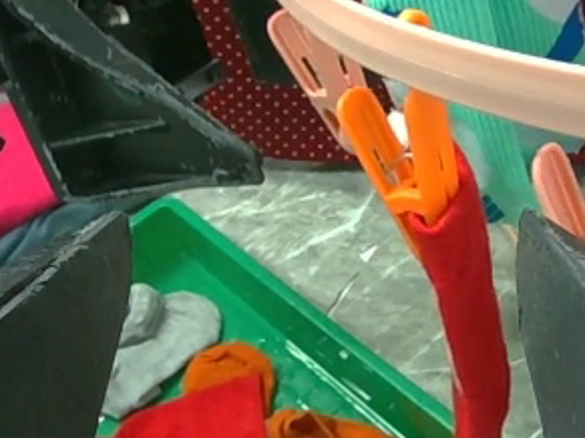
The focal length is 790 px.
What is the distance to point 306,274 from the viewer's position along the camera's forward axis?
0.697 metres

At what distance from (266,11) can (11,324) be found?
245 mm

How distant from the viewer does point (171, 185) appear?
27.7 centimetres

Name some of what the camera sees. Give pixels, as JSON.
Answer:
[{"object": "sock", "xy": [475, 378]}]

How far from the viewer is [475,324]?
235 millimetres

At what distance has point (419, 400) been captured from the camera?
528 mm

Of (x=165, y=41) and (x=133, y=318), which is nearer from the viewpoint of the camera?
(x=165, y=41)

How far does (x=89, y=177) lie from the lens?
0.289 metres

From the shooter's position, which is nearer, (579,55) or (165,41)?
(165,41)

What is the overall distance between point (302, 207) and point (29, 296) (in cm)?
64.7

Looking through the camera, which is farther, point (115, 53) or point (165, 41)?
point (165, 41)

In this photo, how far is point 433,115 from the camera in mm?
201

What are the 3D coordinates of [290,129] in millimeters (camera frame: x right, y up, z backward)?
(-1, 86, -751)

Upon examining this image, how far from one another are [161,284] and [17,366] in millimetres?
624

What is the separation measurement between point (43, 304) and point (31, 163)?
28.76 inches

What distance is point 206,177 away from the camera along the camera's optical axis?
0.264 meters

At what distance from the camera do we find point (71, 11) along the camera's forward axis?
9.91 inches

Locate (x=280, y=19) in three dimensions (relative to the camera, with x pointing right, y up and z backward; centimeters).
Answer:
(-0.5, 7.8, -30.3)
